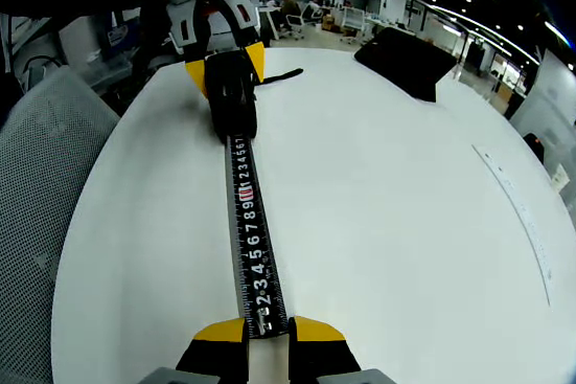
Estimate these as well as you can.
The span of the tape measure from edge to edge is 25 mm.
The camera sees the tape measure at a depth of 126 mm.
